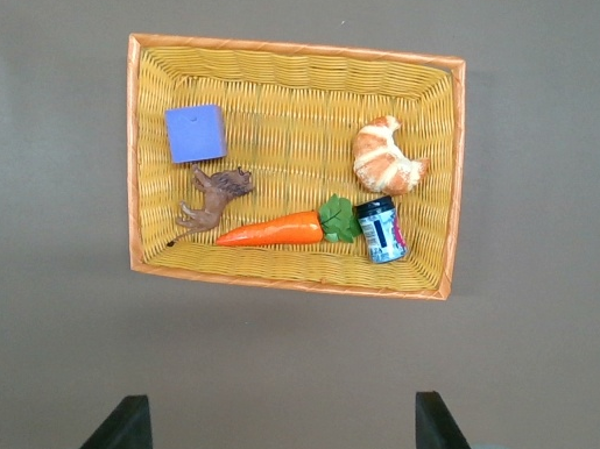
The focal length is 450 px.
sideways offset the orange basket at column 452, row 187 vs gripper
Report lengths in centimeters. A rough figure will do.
Best guess: 18 cm right.

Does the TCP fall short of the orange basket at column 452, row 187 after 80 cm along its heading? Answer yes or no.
no

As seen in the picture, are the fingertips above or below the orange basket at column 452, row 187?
In the picture, the fingertips are below the orange basket at column 452, row 187.

